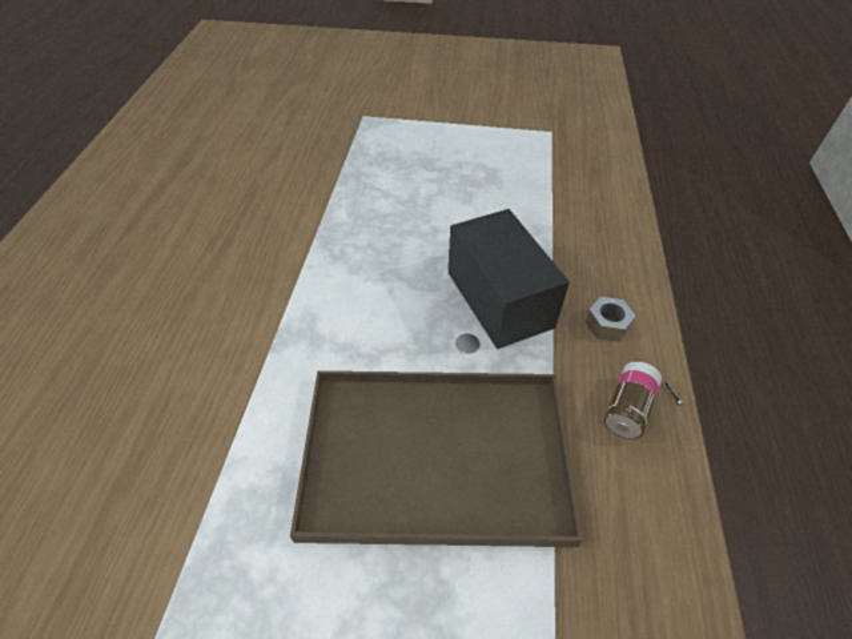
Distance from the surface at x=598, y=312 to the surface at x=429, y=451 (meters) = 0.219 meters
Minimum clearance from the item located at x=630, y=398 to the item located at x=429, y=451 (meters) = 0.036 meters
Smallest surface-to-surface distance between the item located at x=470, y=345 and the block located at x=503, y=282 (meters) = 0.011 meters
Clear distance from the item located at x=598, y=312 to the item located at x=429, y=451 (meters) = 0.075 meters
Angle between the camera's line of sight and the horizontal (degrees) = 51 degrees
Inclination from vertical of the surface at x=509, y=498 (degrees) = 90 degrees
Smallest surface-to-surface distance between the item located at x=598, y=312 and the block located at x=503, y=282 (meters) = 0.032 meters
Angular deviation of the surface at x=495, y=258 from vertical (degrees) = 90 degrees
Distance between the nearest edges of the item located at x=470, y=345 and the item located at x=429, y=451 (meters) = 0.032 meters
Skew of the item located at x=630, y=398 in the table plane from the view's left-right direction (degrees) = 61 degrees
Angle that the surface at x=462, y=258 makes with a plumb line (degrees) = 0 degrees
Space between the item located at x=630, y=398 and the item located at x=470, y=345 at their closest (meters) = 0.130 meters
